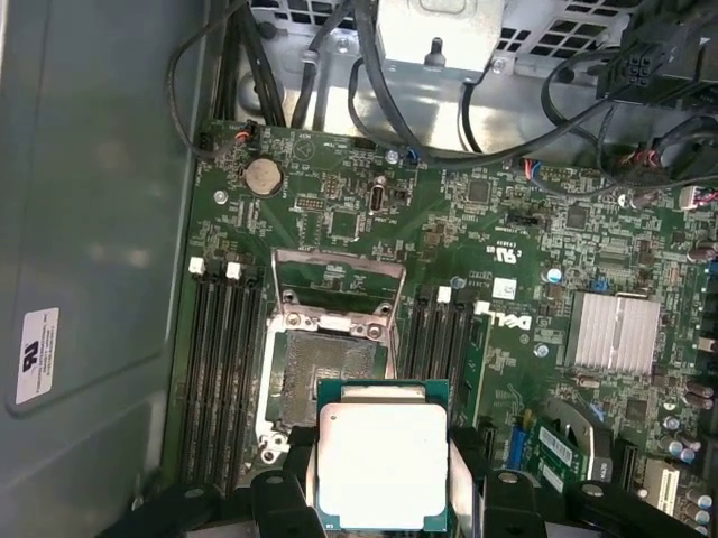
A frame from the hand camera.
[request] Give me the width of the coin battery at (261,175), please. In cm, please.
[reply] Best guess: 2.2 cm.
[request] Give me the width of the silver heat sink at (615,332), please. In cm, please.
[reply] Best guess: 4.6 cm.
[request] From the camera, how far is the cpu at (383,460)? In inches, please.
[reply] The camera is 5.6 in from the cpu at (383,460).
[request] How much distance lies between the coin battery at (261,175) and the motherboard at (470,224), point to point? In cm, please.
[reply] 12.3 cm or so.
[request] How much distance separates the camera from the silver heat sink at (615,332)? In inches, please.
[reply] Approximately 9.7 in.
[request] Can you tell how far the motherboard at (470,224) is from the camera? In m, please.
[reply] Close to 0.257 m.
